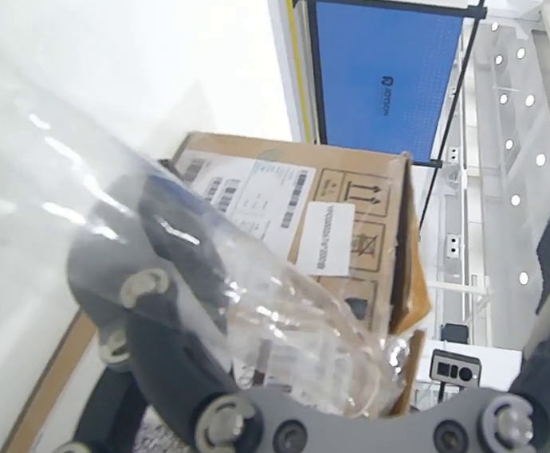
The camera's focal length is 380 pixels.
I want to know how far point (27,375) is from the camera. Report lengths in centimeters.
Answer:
21.3 centimeters
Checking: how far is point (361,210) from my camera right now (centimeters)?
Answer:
23.6 centimeters
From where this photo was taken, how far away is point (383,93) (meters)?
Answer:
2.552 meters
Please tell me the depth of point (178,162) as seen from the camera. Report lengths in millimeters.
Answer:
285 millimeters
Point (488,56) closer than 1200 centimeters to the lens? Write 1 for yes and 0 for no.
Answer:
1
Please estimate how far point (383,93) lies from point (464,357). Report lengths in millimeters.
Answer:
2407 millimeters
